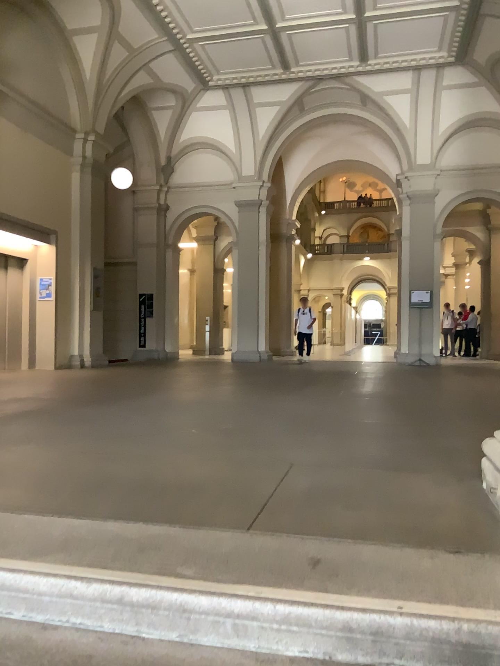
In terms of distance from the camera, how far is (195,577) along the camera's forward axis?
1.48 meters

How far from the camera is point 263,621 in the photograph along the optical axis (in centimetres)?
139

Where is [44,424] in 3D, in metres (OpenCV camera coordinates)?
(-1.48, 0.71, 4.01)

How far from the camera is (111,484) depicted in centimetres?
238

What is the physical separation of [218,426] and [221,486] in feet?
5.15

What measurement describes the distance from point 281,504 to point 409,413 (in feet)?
8.51

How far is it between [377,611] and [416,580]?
0.21m

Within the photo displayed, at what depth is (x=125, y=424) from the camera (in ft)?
13.2

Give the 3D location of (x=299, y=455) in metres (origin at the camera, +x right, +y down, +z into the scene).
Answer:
(0.27, 0.70, 2.99)

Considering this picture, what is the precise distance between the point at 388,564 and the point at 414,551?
0.14 meters

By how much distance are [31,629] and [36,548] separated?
0.23 meters

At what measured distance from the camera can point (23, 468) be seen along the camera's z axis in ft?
8.75

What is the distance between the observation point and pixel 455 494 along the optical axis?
7.43ft

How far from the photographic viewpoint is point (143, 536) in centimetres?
178

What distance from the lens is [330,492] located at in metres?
2.31

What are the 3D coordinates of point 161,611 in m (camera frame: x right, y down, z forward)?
(-0.23, 0.75, 1.47)

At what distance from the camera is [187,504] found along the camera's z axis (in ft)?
6.88
